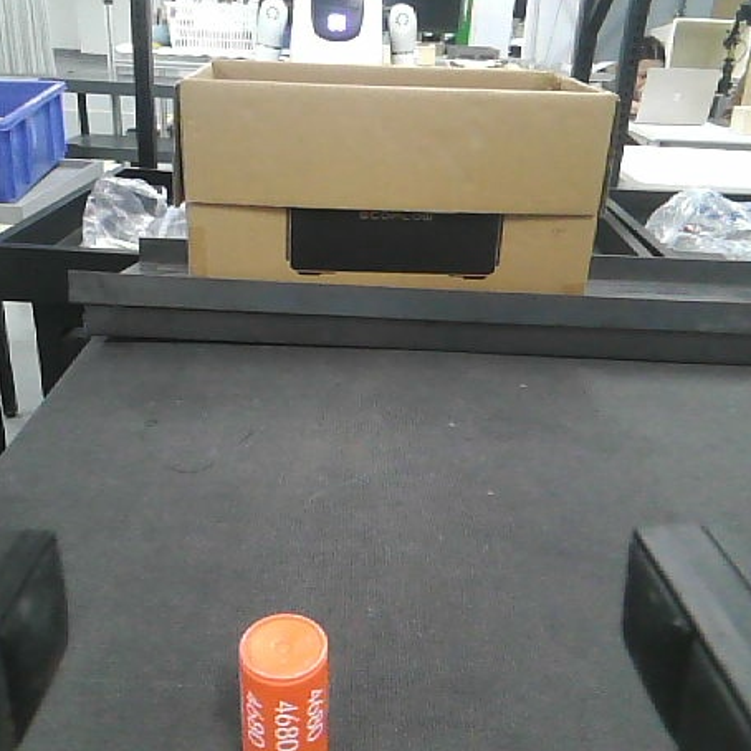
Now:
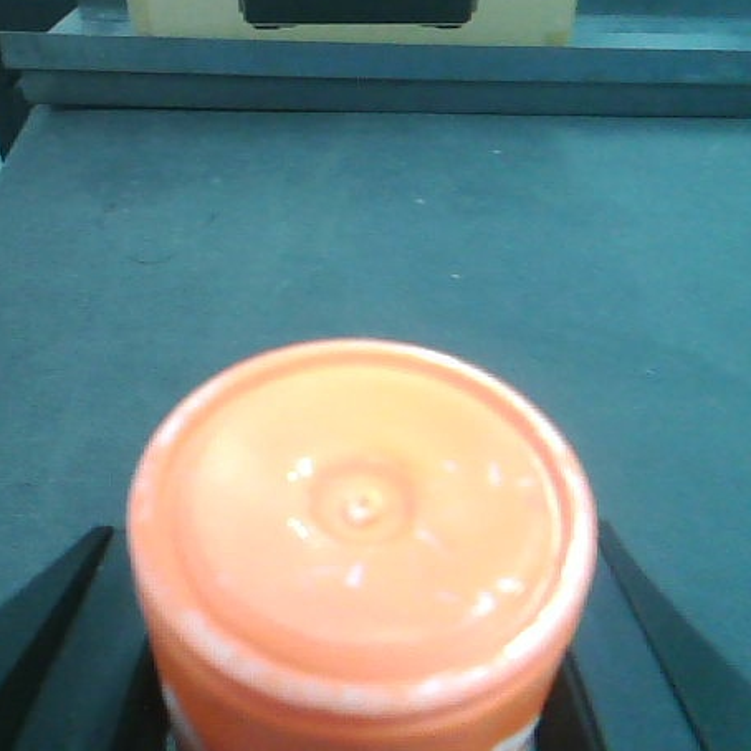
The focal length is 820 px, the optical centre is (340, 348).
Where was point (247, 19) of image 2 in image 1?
[292, 266]
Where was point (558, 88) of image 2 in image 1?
[579, 333]
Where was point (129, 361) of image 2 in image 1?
[160, 562]
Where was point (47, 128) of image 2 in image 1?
[99, 356]
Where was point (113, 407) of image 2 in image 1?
[139, 607]
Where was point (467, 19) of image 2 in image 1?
[491, 271]
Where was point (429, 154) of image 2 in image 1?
[459, 386]
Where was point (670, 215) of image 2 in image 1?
[701, 447]
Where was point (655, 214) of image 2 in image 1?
[686, 445]
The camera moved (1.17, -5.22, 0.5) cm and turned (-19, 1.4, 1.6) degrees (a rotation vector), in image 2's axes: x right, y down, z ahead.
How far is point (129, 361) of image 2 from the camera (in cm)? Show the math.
Match in image 1: (160, 562)
Lens distortion: small
Without the rotation = (160, 562) rotated by (19, -1.4, -1.6) degrees = (147, 291)
Parallax in y = 291 − 361 = -70 px
Pixels from centre = 291 − 348 = -57 px
Depth = (focal length × move down − pixels from centre × move ahead) ÷ parallax = (820 × (-5.22) − (-57) × 0.5) ÷ (-70) = (-4280.4 − (-28.5)) ÷ (-70) = -4251.9 ÷ (-70) = 60.7 cm
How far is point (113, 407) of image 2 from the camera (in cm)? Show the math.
Match in image 1: (139, 607)
Lens distortion: small
Without the rotation = (139, 607) rotated by (19, -1.4, -1.6) degrees = (131, 333)
Parallax in y = 333 − 407 = -74 px
Pixels from centre = 333 − 348 = -15 px
Depth = (focal length × move down − pixels from centre × move ahead) ÷ parallax = (820 × (-5.22) − (-15) × 0.5) ÷ (-74) = (-4280.4 − (-7.5)) ÷ (-74) = -4272.9 ÷ (-74) = 57.7 cm
